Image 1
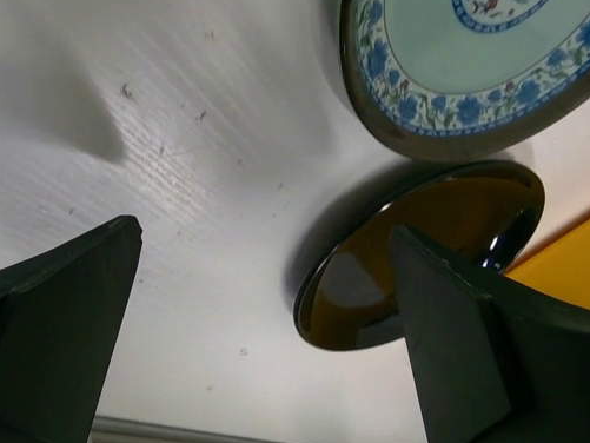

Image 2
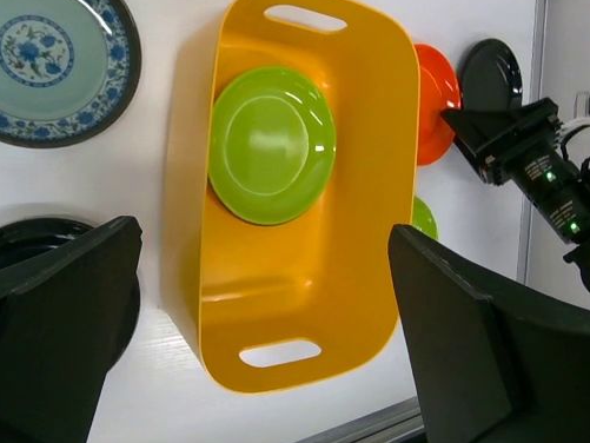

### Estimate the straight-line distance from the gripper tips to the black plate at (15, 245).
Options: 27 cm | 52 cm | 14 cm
27 cm

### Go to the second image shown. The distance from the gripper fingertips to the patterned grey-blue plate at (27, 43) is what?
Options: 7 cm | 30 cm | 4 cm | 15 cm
30 cm

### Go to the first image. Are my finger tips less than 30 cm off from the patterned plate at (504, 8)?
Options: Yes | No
Yes

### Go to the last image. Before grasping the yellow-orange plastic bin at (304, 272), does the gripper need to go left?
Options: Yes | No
No

